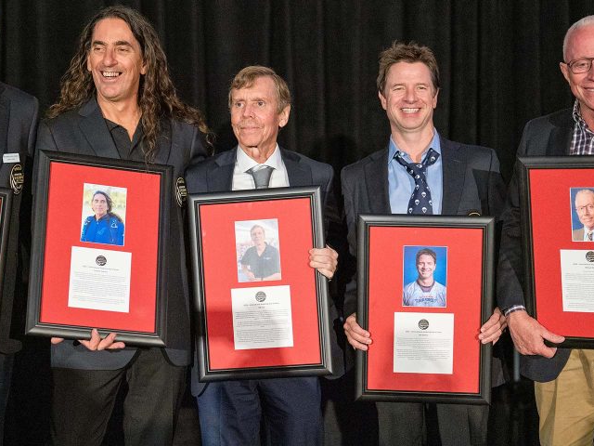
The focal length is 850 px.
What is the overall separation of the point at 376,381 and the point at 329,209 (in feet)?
2.30

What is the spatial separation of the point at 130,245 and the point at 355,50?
1941mm

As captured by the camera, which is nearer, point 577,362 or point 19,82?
point 577,362

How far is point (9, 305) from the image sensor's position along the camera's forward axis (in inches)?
119

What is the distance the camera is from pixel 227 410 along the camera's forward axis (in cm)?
315

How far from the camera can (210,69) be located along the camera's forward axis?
4.37 metres

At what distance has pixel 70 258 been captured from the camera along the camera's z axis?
288 centimetres

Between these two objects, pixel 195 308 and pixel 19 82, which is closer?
pixel 195 308

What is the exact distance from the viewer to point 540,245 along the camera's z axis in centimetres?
294

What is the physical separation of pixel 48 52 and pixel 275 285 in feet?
6.78

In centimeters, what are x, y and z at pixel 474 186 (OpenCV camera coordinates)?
(65, -13, 315)

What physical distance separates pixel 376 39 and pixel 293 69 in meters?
0.45

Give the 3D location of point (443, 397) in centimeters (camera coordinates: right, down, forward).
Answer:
(51, 60, 297)

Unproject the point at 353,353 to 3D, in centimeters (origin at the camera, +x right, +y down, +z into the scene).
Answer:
(21, 50, 327)

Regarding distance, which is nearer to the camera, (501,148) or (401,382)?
(401,382)

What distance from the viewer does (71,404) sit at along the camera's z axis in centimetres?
298

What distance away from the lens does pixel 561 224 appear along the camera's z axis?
2921mm

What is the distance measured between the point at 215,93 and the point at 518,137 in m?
1.57

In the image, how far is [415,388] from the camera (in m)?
2.98

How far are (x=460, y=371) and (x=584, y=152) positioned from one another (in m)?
0.91

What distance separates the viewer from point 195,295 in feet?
9.85
